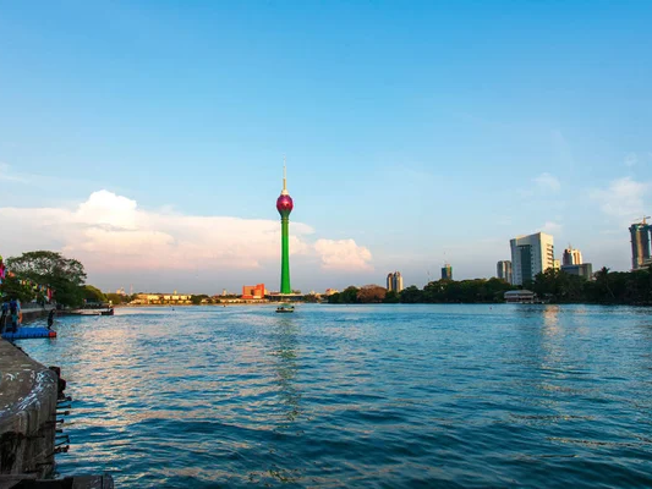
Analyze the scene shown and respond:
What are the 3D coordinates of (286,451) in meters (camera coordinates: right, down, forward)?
(-0.85, 4.48, 10.30)

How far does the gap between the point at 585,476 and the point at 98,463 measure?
937 centimetres

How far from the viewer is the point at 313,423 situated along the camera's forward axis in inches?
495

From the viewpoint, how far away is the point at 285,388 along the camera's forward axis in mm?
17582

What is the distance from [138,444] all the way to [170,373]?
11.0 m

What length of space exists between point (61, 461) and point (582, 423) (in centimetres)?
1242

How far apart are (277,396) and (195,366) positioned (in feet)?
29.8

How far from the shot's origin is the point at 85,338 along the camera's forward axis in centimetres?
4136

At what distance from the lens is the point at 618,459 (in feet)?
32.5

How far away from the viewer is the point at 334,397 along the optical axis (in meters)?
15.9

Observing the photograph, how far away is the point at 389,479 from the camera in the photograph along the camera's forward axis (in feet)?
28.6

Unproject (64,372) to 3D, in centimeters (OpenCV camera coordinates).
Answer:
(-1205, 590, 2163)

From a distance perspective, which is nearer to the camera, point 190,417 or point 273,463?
point 273,463

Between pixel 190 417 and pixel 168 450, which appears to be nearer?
pixel 168 450

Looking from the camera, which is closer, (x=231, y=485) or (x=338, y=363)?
(x=231, y=485)

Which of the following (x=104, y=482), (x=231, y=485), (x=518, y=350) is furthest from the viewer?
(x=518, y=350)

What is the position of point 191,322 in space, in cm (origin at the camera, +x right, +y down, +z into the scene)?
(-2173, 1258, 7651)

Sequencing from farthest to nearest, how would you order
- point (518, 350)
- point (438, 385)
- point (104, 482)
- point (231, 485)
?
point (518, 350) → point (438, 385) → point (231, 485) → point (104, 482)

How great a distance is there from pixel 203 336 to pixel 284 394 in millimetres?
29508

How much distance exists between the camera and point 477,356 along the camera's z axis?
26.9 meters

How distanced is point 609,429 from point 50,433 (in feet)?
42.0

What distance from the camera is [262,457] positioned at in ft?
32.5

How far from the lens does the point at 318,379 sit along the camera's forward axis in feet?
64.4
